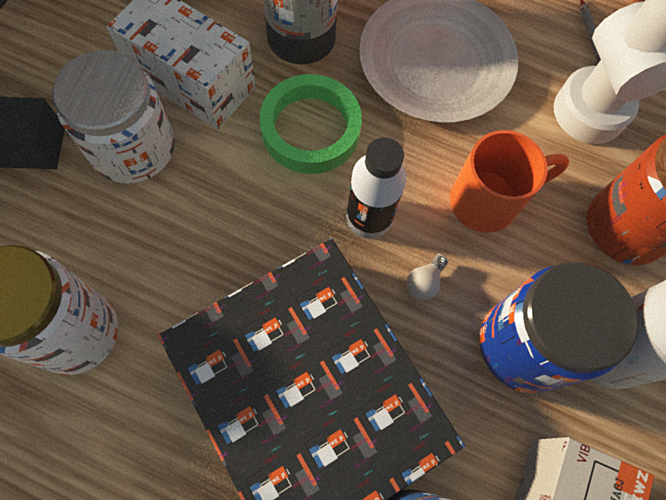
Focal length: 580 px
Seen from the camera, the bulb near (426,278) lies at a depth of 0.527 meters.
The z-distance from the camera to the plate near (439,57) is 0.641 meters.
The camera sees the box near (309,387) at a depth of 0.461 meters.
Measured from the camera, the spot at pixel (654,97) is 0.640 meters away.
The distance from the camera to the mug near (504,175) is 0.587 meters.
